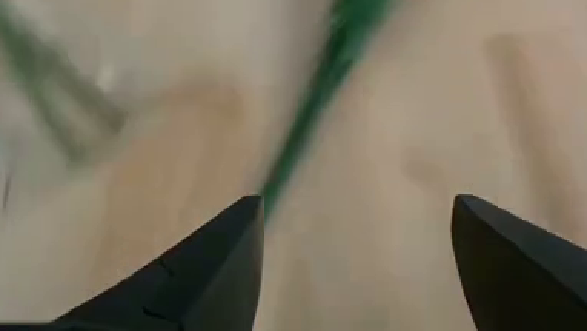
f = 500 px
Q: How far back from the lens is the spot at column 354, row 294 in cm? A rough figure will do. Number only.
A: 16
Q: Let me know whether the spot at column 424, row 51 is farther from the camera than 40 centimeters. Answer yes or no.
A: no
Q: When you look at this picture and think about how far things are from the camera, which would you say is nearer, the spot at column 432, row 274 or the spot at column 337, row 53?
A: spot at column 432, row 274
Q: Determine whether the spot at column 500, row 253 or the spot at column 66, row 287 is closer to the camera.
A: spot at column 500, row 253
